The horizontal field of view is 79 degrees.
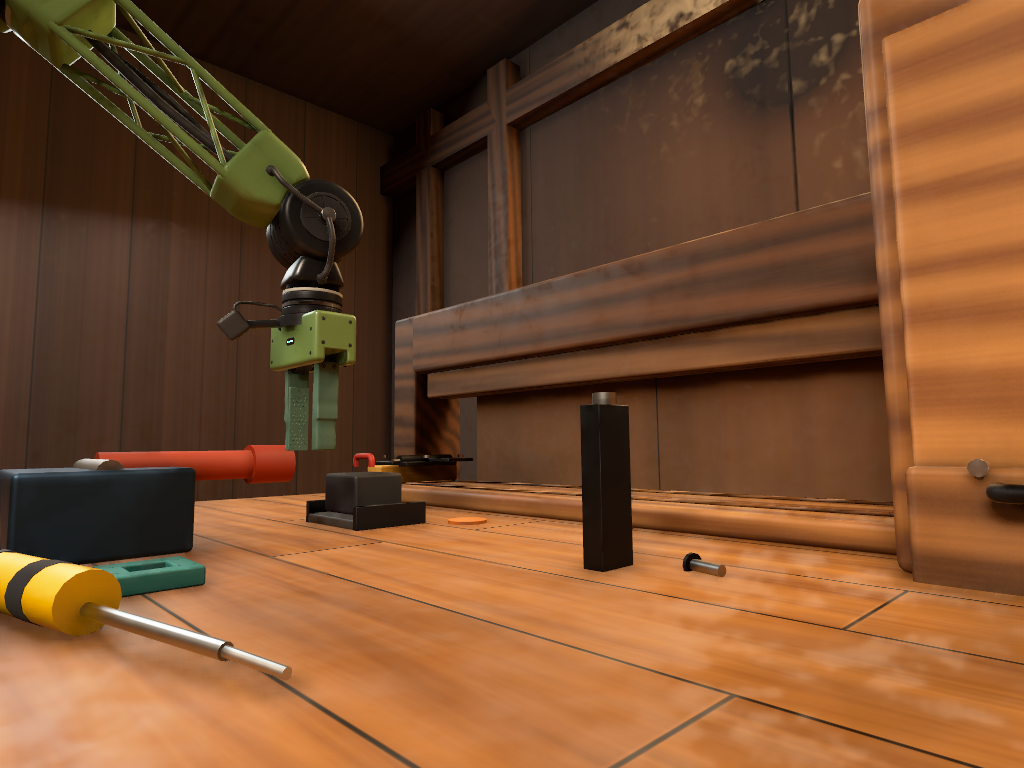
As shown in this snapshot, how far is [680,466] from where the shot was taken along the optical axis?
1014mm

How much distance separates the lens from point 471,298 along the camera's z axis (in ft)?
7.81

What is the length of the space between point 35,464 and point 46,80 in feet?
3.96

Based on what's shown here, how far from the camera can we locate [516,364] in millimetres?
1237

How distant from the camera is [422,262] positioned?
2.51m

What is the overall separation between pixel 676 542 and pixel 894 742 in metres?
0.42

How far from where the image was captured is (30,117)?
1.92 meters

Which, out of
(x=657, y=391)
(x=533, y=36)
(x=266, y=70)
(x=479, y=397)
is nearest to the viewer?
(x=657, y=391)

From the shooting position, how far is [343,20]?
208.4cm

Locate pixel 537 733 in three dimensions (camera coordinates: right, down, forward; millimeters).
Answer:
(9, 119, 211)

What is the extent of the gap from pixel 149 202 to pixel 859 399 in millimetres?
2248

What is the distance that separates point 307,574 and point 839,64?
161.2cm

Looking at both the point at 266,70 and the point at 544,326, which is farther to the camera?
the point at 266,70

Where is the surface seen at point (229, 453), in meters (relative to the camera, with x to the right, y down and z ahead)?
(-0.308, 0.076, 0.675)

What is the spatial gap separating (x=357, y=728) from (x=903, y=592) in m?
0.36

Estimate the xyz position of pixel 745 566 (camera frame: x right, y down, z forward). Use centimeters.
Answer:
(18.6, 14.5, 49.2)

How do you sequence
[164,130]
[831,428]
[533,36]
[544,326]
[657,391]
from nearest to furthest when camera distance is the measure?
[164,130]
[831,428]
[657,391]
[544,326]
[533,36]

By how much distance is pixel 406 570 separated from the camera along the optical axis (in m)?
0.49

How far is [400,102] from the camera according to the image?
2584mm

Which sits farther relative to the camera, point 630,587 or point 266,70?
point 266,70

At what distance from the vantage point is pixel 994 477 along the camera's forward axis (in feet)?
1.32

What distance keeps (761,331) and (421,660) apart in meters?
0.74
